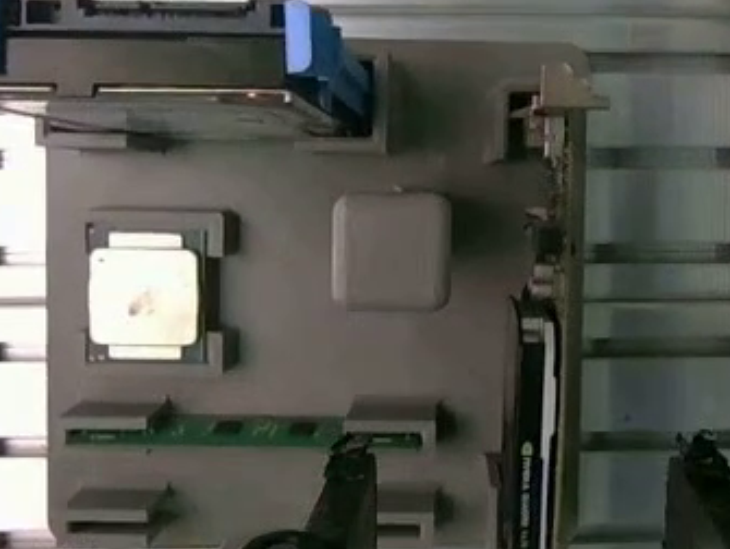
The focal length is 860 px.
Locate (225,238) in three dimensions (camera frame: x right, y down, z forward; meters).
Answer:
(-0.054, -0.015, 0.352)

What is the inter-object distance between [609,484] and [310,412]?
129mm

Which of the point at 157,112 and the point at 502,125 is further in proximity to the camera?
the point at 502,125

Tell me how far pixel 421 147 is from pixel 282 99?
0.145 metres

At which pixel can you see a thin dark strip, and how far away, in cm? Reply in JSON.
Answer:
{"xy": [528, 432], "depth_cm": 27.8}

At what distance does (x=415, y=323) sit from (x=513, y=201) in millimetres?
64

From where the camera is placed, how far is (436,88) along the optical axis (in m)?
0.343

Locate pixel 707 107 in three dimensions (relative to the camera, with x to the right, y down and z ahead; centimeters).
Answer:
(14.2, -6.9, 33.8)

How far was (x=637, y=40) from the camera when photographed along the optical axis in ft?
1.110

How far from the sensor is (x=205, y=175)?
35.6 cm

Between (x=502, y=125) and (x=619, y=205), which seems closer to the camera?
(x=502, y=125)

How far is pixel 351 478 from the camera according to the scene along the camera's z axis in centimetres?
14.0

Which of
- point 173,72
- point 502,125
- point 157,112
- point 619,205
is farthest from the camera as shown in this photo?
point 619,205

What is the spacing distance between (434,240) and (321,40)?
5.5 cm

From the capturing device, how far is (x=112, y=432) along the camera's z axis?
13.70 inches

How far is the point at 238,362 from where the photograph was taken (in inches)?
14.32

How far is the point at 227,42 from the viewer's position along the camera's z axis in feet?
0.659

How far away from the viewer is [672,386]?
352 millimetres
